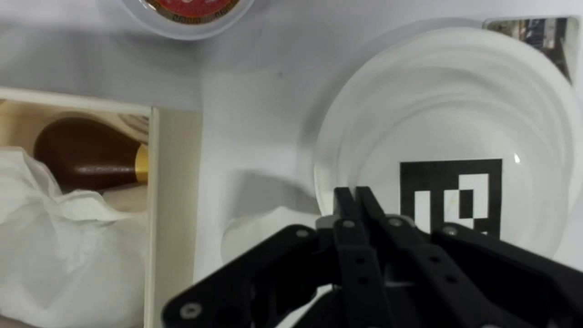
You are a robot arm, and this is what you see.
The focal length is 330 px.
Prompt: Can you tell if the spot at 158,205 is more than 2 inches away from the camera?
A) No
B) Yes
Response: B

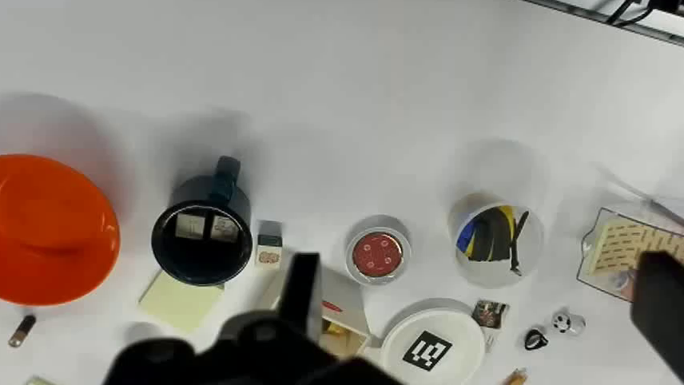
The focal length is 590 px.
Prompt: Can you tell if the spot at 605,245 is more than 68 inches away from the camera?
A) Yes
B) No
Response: B

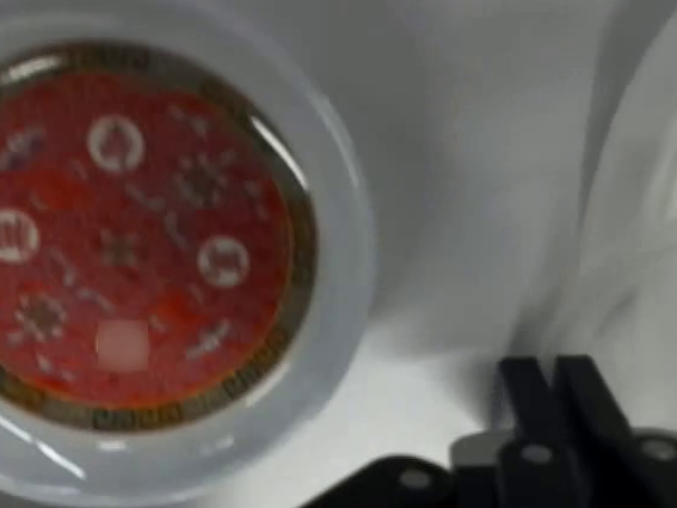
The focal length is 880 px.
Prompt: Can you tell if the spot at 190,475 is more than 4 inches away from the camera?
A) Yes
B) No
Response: A

